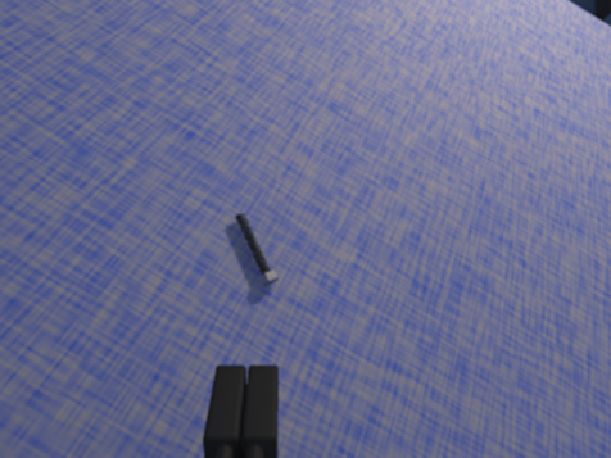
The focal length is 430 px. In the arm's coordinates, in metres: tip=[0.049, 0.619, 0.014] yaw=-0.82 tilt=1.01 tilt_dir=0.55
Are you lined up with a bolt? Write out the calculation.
Bolt: pixel (257, 252)
Spot straight below the gripper: (222, 401)
Offset right in the picture ≈ 0.011 m
Offset up in the picture ≈ 0.063 m
Picture right, in the arm's axes = (cos(yaw), sin(yaw)) = (cos(-0.82), sin(-0.82)) = (0.682, -0.731)
Picture up, in the arm's axes = (-sin(yaw), cos(yaw)) = (0.731, 0.682)
Move = offset right × picture right + offset up × picture up = 0.011 × (0.682, -0.731) + 0.063 × (0.731, 0.682) = (0.054, 0.035) m
New position = tip + move = (0.049, 0.619) + (0.054, 0.035) = (0.103, 0.654) m
Distance to move = √(0.054² + 0.035²) = 0.064 m
Lined up (within 0.02 m)? 0.064 ≥ 0.02, so no
